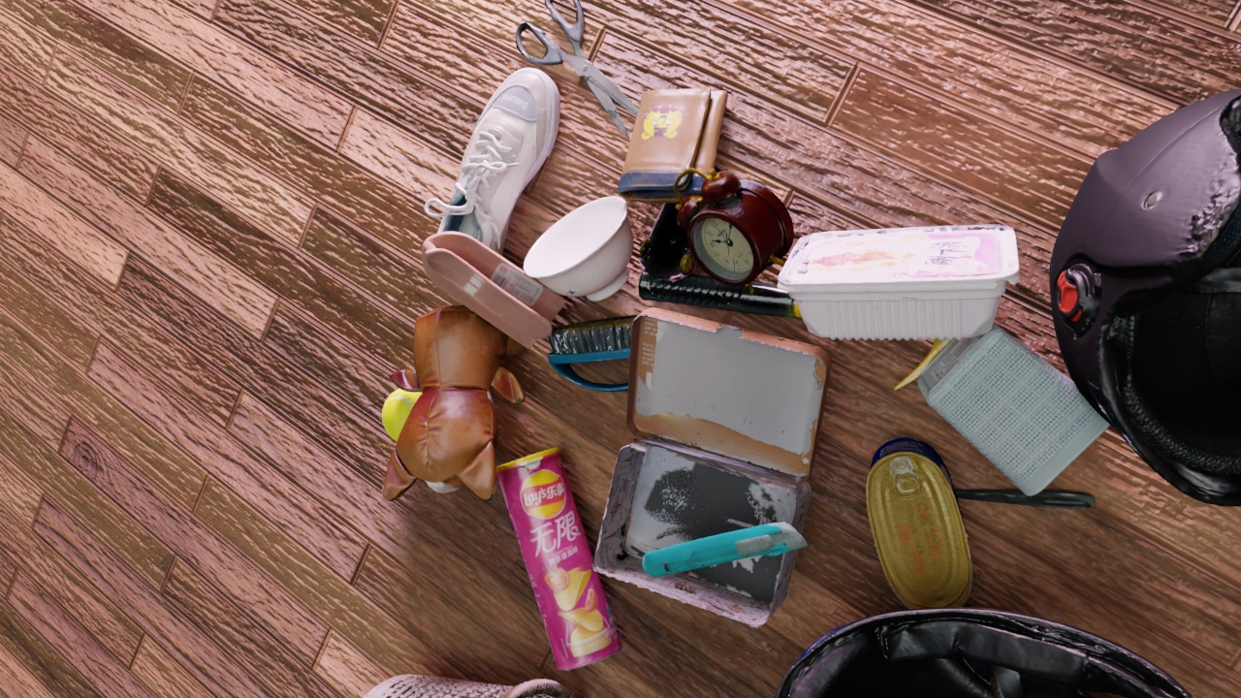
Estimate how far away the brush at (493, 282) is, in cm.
85.9
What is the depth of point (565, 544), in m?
0.861
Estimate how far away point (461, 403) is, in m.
0.831
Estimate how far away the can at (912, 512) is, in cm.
75.8
